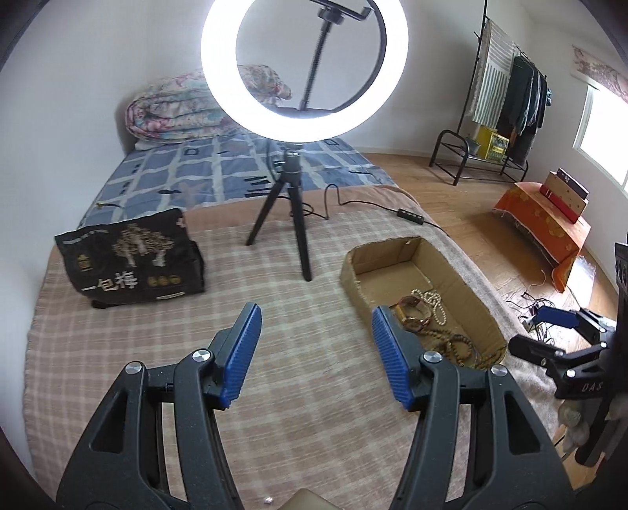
[INFO] point column 300, row 275 distance from lens: 40.0 centimeters
[INFO] depth order point column 319, row 247 vs point column 349, row 90 - farther: point column 349, row 90
[INFO] viewer distance to point column 501, row 193: 175.5 centimeters
[INFO] spatial distance point column 300, row 275 to point column 501, row 193: 231.6 centimeters
[INFO] point column 417, row 121 depth: 173.6 centimeters
